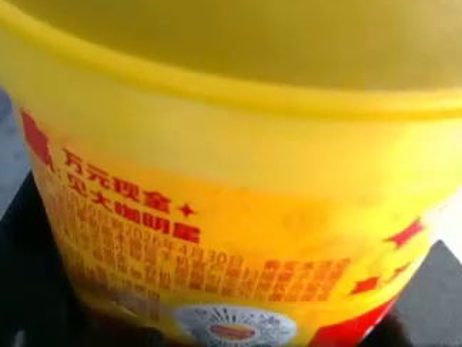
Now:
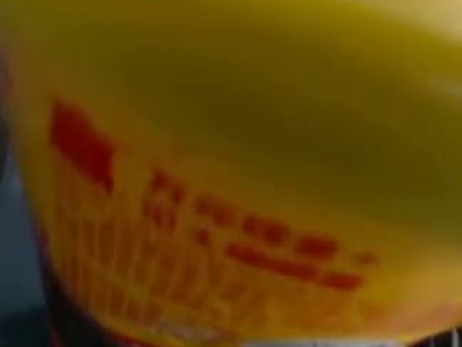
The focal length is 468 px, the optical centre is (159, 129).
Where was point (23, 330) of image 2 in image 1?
out of view
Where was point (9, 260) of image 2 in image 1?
out of view
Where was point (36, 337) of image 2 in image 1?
out of view
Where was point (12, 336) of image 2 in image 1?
out of view
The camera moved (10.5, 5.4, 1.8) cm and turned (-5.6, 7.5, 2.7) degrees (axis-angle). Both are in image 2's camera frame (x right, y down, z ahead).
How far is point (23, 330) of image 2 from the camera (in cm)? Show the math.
In image 1: out of view, so can't triangulate
Depth by eye ≈ 19.6 cm
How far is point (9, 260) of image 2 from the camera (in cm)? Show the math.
In image 1: out of view, so can't triangulate
Depth by eye ≈ 21.1 cm
